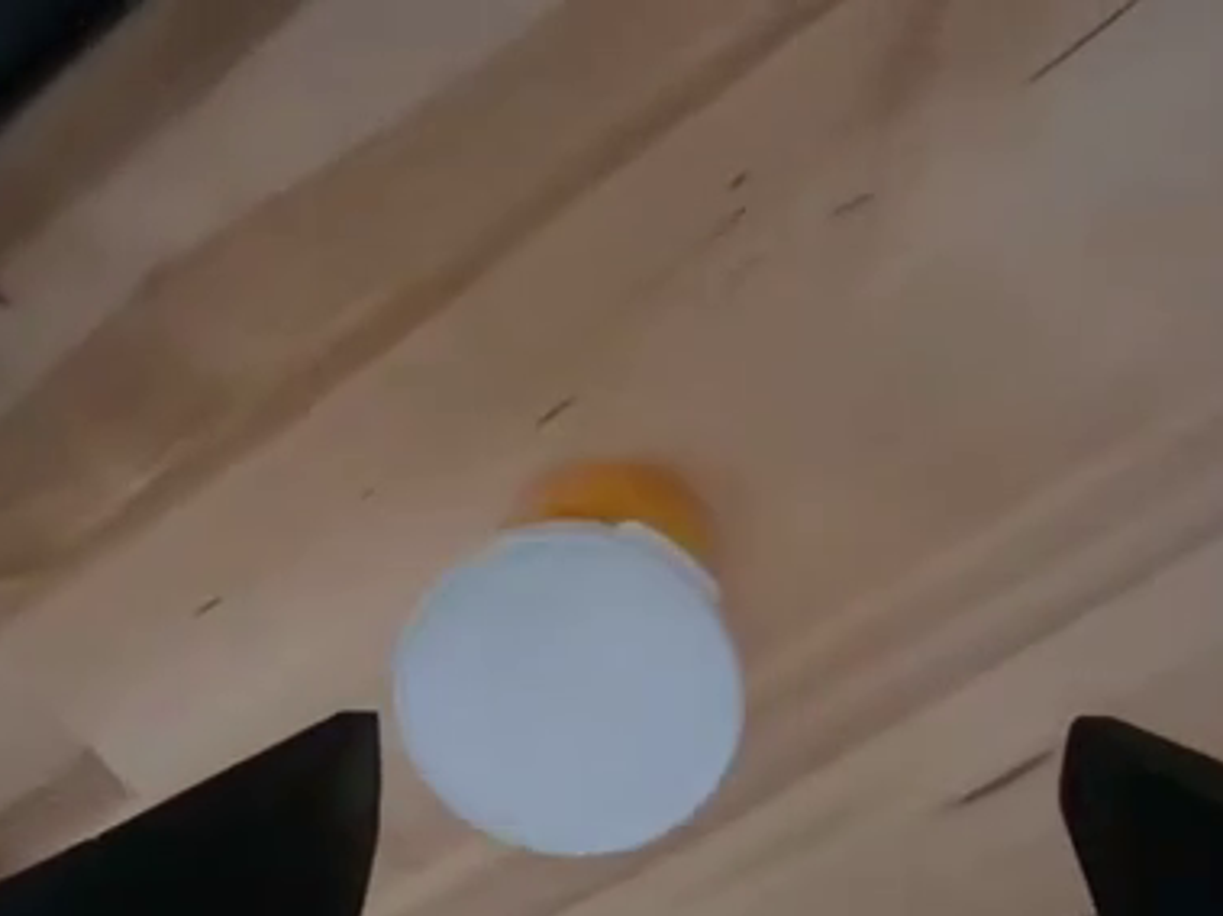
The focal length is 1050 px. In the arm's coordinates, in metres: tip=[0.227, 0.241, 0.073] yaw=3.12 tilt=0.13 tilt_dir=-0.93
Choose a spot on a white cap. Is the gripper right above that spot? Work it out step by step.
White cap: pixel (569, 685)
Going straight down, the gripper lands at: (744, 703)
Error right in the picture ≈ -0.021 m
Error up in the picture ≈ 0.003 m
Picture right, in the arm's axes = (cos(yaw), sin(yaw)) = (cos(3.12), sin(3.12)) = (-1.000, 0.022)
Picture up, in the arm's axes = (-sin(yaw), cos(yaw)) = (-0.022, -1.000)
Move = error right × picture right + error up × picture up = -0.021 × (-1.000, 0.022) + 0.003 × (-0.022, -1.000) = (0.021, -0.003) m
Target = tip + move = (0.227, 0.241) + (0.021, -0.003) = (0.248, 0.238) m
Length of the move = √(0.021² + (-0.003)²) = 0.021 m
Lined up (within 0.02 m)? 0.021 ≥ 0.02, so no
